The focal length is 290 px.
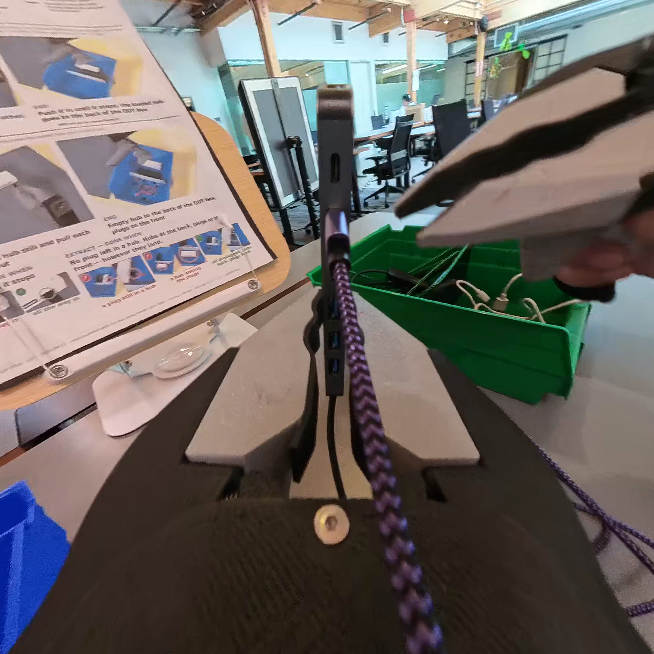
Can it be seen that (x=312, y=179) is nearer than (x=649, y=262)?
No

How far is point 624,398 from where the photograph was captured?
273 mm

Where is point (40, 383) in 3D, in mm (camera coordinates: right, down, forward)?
(-252, 49, 268)

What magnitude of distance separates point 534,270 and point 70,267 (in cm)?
37.0

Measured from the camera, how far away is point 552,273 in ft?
0.438

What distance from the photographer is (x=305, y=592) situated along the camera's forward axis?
0.044 metres

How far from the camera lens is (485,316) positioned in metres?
0.254

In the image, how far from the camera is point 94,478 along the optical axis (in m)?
0.311

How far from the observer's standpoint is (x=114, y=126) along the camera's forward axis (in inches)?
12.34

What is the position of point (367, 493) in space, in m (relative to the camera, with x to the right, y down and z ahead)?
(0.034, 0.138, 0.249)

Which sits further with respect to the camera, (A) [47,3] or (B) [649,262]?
(A) [47,3]

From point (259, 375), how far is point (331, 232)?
0.051m

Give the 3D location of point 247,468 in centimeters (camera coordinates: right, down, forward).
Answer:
(-1.7, 3.0, 6.4)

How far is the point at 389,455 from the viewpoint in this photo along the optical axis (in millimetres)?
66

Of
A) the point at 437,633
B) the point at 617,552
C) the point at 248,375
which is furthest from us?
the point at 617,552

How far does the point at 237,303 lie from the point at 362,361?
29.6 centimetres

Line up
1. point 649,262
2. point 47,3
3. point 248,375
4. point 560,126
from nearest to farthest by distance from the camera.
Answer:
point 248,375
point 560,126
point 649,262
point 47,3

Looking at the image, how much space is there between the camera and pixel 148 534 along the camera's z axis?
0.176 feet

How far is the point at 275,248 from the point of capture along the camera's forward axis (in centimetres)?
38.6

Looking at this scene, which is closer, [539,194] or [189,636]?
[189,636]

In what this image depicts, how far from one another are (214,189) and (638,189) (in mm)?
378

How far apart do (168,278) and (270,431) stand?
305 mm

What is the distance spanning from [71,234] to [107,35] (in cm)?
24.6
